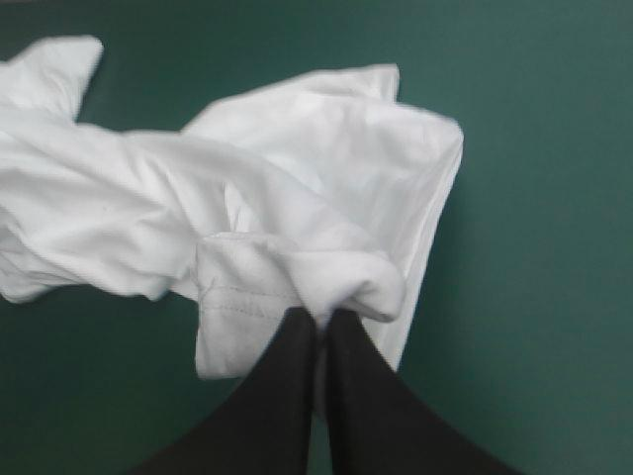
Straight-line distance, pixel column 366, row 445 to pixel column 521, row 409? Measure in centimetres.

26.5 cm.

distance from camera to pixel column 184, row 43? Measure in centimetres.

42.3 cm.

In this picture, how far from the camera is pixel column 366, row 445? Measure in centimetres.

6.6 cm.

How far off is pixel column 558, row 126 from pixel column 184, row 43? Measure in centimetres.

30.3 cm.

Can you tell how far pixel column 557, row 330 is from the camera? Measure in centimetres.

29.5 cm.

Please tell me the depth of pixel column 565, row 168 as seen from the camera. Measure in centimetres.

31.6 cm.

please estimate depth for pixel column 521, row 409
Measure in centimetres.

29.0 cm.

